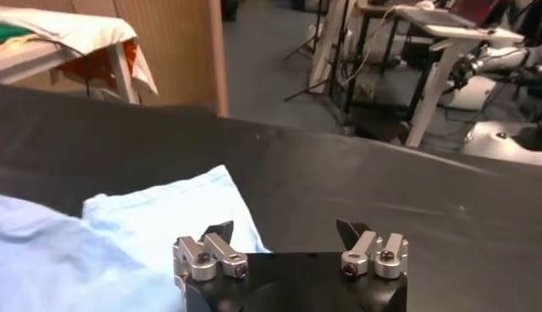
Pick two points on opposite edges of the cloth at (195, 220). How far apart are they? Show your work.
Actual span ≈ 13.8 cm
Edges: (112, 240), (247, 208)
Span in the image = √((247 − 112)² + (240 − 208)²) = 139 px
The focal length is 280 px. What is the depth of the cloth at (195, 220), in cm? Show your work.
Distance = focal length × actual span / span in the image = 280 × 13.8 / 139 = 27.8 cm
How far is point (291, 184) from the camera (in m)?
0.353
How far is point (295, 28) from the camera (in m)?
4.269
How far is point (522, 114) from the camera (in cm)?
237.3
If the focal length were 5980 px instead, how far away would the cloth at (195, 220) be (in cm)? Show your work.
Distance = focal length × actual span / span in the image = 5980 × 13.8 / 139 = 593.7 cm
